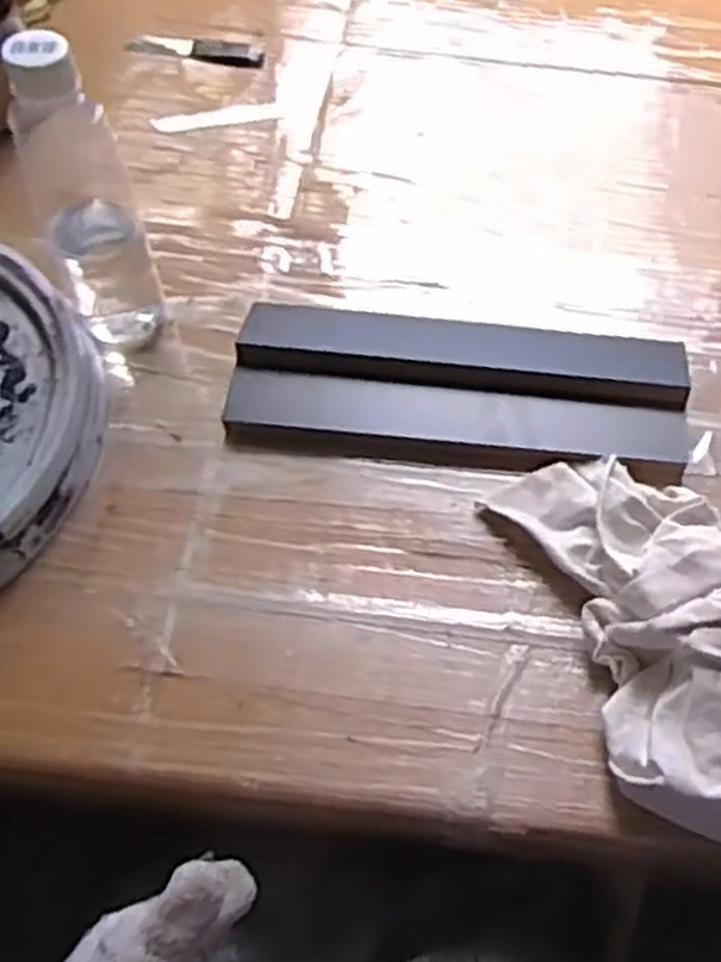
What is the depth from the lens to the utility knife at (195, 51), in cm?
74.2
